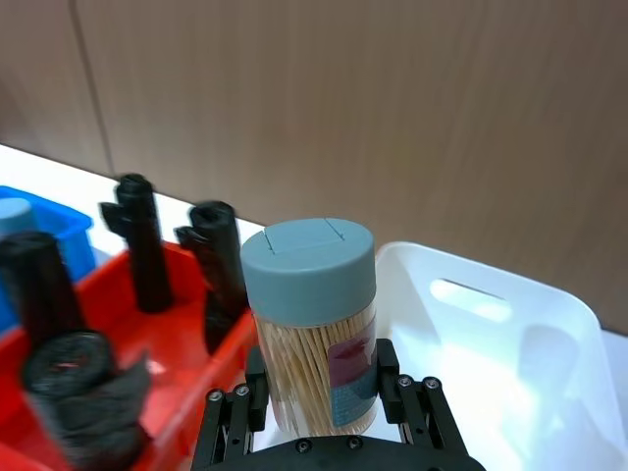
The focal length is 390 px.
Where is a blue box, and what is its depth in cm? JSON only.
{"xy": [69, 225], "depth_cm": 48.6}
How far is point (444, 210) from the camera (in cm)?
48.6
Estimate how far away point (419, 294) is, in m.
0.419
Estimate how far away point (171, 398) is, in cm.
36.5
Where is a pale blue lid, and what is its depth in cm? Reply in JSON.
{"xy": [308, 269], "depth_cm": 11.3}
